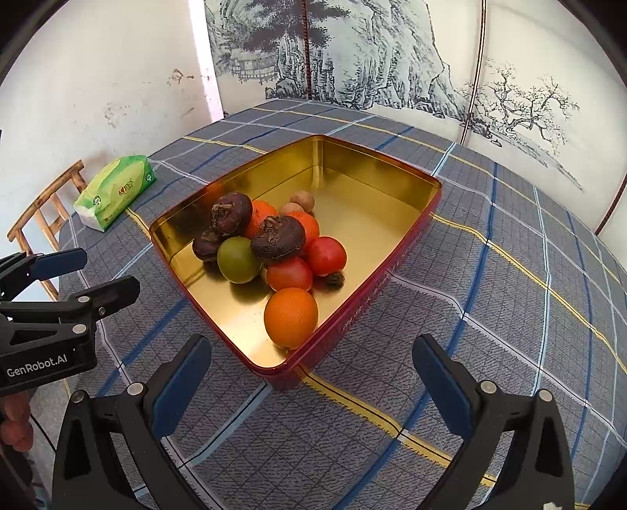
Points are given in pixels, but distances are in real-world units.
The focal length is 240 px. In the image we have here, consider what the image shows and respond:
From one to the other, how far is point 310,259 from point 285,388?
0.318ft

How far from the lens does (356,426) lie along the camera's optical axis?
0.120 m

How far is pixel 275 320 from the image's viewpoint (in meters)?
0.148

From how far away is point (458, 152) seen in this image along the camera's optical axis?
0.378 m

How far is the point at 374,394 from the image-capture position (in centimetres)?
13.1

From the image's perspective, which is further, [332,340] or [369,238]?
[369,238]

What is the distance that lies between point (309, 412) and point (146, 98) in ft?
3.784

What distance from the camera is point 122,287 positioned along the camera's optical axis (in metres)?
0.111

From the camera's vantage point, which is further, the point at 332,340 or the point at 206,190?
the point at 206,190

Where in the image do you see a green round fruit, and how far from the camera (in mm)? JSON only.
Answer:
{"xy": [238, 260], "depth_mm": 179}

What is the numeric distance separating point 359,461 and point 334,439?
0.022m

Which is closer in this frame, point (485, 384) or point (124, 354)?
point (485, 384)

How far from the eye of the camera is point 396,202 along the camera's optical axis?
0.262 meters

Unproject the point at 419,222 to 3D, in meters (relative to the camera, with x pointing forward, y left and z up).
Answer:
(0.171, -0.083, 0.034)

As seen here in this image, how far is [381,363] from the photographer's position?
14.8 cm

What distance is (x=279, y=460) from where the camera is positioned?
10.8 cm

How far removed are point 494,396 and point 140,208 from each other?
1.315 ft

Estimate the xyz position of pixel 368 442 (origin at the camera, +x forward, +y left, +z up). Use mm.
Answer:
(112, -33, -104)
